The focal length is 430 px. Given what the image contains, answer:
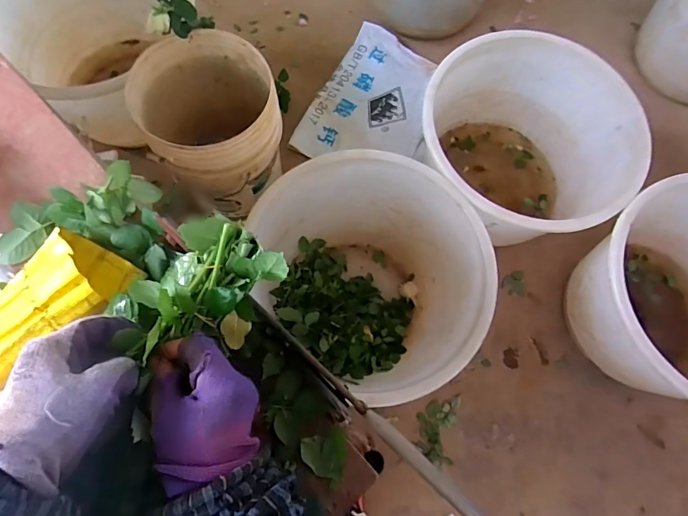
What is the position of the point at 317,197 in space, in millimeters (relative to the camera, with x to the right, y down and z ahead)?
(-65, -150, 1058)

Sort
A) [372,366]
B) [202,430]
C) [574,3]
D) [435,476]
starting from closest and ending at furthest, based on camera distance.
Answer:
[202,430]
[435,476]
[372,366]
[574,3]

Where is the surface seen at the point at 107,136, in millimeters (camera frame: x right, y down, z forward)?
(-616, -317, 1112)

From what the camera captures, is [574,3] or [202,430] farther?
[574,3]

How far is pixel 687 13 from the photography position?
1125 millimetres

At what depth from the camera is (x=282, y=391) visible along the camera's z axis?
401mm

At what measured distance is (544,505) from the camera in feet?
3.782

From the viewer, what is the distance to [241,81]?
1066mm

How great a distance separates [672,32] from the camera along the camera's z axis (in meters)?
1.184

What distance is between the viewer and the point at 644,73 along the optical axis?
53.02 inches

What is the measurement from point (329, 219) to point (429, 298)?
338 mm

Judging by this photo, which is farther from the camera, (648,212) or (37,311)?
(648,212)

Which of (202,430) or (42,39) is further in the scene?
(42,39)

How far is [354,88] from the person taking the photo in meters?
1.374

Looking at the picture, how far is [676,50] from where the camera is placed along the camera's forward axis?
3.900ft

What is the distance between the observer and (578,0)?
5.427 ft

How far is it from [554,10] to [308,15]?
1019 mm

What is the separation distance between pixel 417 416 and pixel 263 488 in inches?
37.47

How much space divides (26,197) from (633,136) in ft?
3.636

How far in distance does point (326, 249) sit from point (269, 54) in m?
0.789

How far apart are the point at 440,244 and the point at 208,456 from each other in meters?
0.864

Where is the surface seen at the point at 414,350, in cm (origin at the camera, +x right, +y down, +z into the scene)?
(18.5, 24.2, 112.3)

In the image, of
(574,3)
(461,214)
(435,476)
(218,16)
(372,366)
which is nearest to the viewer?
(435,476)
